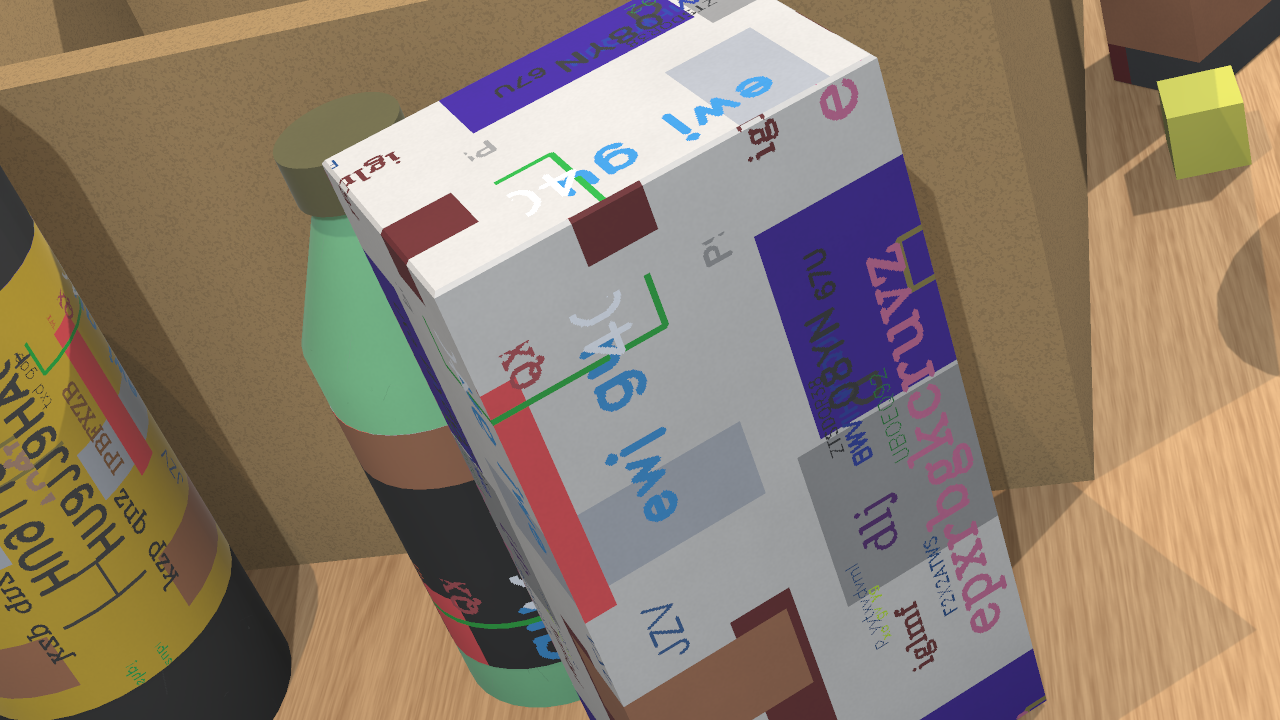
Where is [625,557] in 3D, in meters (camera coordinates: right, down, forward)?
(-0.003, 0.038, 0.358)

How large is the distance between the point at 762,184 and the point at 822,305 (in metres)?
0.03

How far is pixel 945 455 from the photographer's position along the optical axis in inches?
15.09

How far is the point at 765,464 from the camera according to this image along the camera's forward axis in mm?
363

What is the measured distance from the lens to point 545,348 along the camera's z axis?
329 millimetres

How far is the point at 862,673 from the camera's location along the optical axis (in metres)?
0.40

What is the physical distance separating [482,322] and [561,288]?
0.01 m

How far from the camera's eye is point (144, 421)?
473 millimetres

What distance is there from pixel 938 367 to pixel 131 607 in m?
0.22

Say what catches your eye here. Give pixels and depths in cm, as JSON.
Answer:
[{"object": "block", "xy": [1204, 122], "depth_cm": 56.2}]

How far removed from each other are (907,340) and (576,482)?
7.2 centimetres

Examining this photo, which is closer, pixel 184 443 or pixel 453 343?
pixel 453 343

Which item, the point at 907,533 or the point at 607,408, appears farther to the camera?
the point at 907,533

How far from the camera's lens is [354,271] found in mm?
414

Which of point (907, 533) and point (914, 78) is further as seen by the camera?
point (914, 78)

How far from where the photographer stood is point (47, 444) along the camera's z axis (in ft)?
1.44

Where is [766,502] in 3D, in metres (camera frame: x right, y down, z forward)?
(0.025, 0.028, 0.368)

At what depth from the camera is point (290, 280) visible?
488mm
